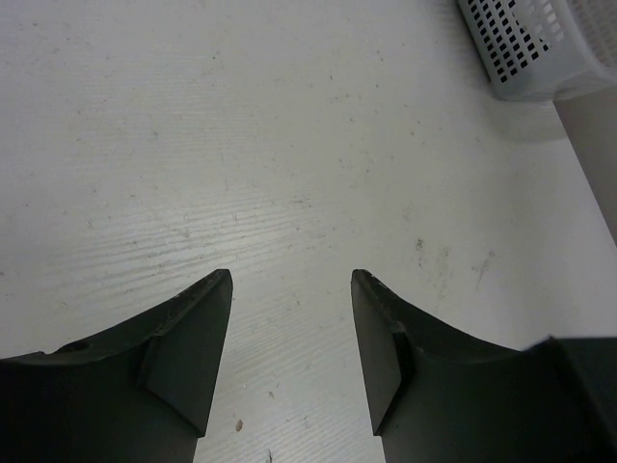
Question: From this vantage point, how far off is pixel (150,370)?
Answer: 7.5 cm

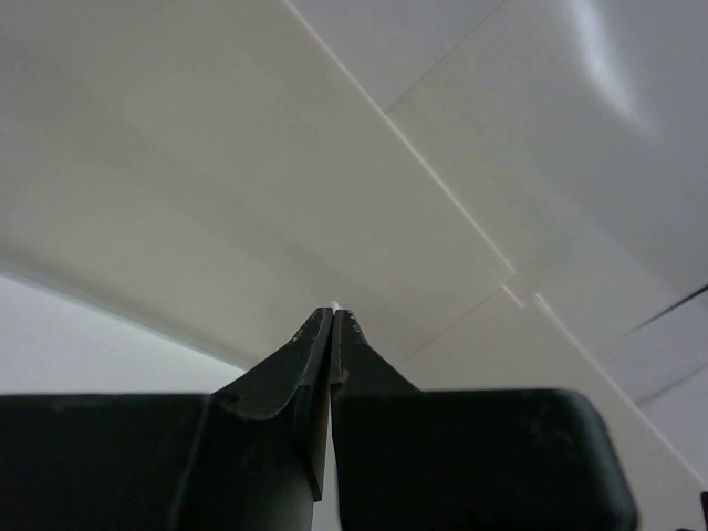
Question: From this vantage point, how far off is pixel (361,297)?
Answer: 89.5 cm

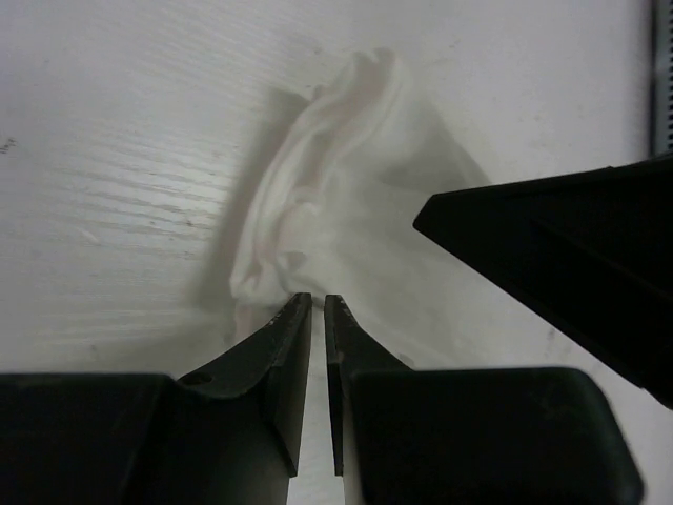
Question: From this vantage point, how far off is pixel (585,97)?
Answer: 34.6 cm

